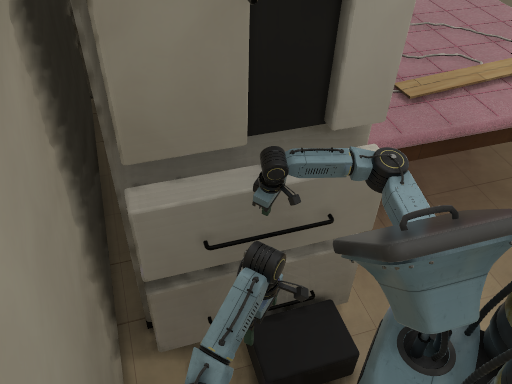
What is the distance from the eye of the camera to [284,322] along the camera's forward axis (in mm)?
1959

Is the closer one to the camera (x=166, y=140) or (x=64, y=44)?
(x=166, y=140)

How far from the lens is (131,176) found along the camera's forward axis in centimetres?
153.1

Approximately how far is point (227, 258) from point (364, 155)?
2.185ft

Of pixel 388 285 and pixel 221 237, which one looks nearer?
pixel 388 285

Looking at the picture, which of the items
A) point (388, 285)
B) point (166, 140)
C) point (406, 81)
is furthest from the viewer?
point (406, 81)

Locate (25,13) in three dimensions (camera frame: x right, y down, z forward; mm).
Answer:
(-626, -485, 1274)

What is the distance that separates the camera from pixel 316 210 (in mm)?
1624

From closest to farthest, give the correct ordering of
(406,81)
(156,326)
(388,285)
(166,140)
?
(388,285), (166,140), (156,326), (406,81)

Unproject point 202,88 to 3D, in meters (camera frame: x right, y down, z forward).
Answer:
(-0.144, -0.278, 1.261)

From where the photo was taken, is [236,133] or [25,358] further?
[236,133]

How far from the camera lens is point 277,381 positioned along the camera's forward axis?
5.878 ft

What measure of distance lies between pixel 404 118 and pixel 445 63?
24.47 inches

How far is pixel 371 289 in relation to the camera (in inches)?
91.12

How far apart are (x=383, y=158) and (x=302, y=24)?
43.6 cm

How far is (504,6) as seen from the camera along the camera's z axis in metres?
3.04

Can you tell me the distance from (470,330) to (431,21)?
8.053 feet

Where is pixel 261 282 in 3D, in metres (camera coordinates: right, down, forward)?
(0.011, 0.174, 0.901)

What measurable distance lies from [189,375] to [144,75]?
2.390 feet

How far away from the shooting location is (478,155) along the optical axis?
314.5cm

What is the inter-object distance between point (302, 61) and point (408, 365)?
0.89 meters

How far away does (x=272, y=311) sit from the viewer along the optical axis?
79.65 inches

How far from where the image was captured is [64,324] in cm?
99.3
